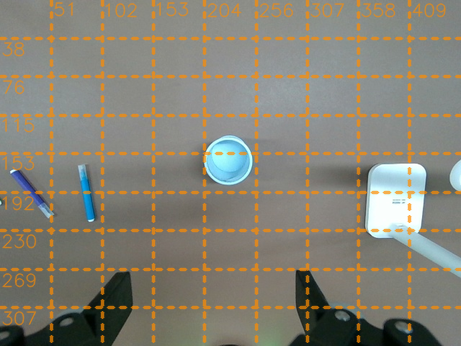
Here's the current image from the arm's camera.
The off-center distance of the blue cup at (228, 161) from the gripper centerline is 0.007 m to the right.
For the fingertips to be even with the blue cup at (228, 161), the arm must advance 0.445 m.
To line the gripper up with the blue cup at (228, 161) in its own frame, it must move 0.037 m up.
